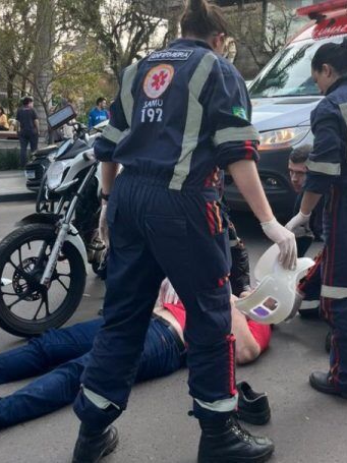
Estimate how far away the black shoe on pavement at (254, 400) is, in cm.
310.9
